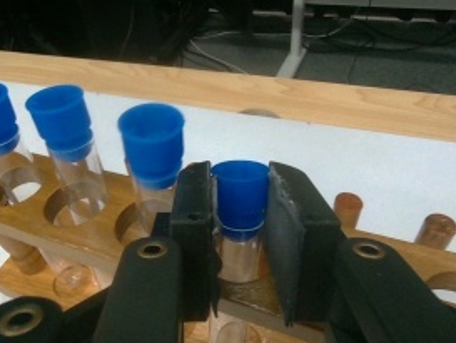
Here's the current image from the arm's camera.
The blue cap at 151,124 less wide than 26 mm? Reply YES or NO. YES.
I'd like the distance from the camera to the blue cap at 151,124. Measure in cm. 8.9 cm from the camera.
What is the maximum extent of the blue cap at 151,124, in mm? 20 mm, roughly.
